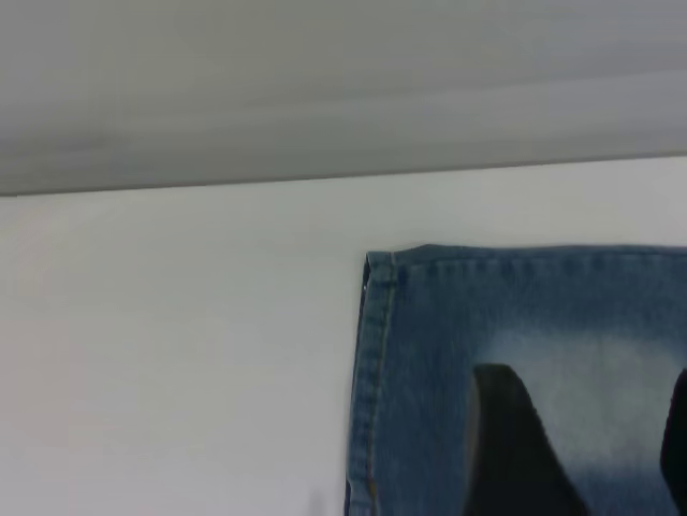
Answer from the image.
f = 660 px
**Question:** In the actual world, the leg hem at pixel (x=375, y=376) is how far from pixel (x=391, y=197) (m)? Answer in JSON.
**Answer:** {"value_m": 0.147}

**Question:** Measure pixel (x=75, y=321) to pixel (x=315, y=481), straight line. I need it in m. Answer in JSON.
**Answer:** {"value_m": 0.201}

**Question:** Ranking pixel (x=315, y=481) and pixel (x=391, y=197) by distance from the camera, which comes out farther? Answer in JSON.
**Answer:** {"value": "pixel (x=391, y=197)"}

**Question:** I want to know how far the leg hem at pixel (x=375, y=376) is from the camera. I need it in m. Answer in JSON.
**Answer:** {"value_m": 0.444}

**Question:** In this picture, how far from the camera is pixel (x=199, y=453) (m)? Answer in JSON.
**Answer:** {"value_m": 0.423}

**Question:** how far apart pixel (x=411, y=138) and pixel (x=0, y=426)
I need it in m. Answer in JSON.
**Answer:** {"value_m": 0.378}

